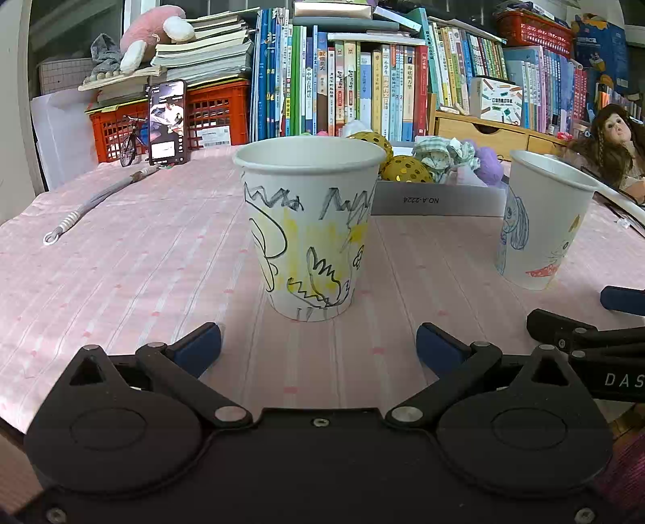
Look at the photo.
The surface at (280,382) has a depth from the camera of 0.129 m.
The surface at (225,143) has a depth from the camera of 0.540 m.
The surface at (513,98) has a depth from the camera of 0.501 m.
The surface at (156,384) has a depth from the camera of 0.073 m.
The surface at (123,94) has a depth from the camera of 0.472 m.
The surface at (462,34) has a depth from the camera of 0.488 m.
